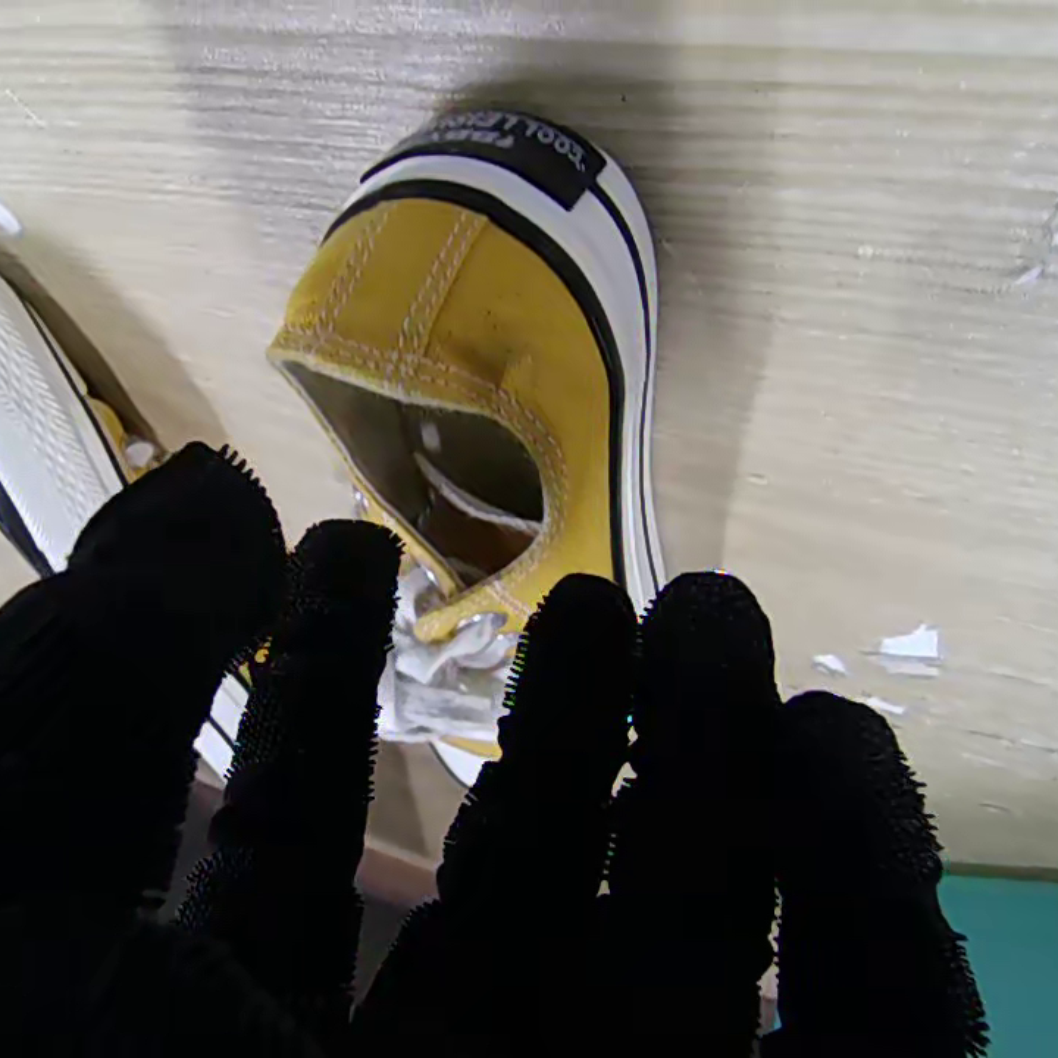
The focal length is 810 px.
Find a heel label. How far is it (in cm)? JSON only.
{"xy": [500, 137], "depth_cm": 13.8}
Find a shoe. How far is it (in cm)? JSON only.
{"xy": [462, 350], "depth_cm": 12.5}
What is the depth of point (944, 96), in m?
0.125
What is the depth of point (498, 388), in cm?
12.6
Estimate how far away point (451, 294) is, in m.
0.126
